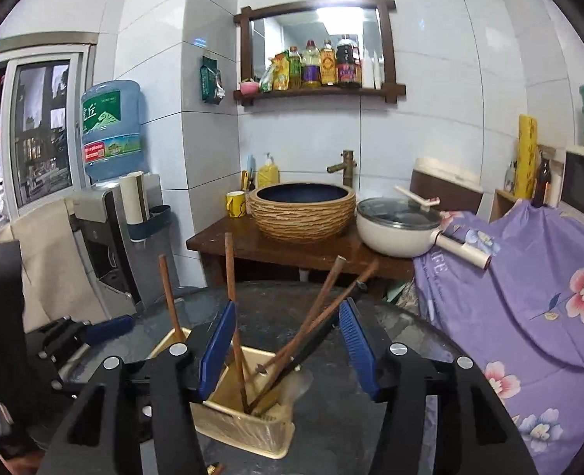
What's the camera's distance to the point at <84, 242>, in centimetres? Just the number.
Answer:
77.0
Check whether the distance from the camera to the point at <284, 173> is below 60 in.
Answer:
yes
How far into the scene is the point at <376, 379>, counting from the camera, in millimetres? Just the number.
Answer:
68
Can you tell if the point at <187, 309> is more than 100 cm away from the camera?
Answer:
no
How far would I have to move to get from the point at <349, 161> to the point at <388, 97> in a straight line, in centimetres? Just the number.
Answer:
33.5
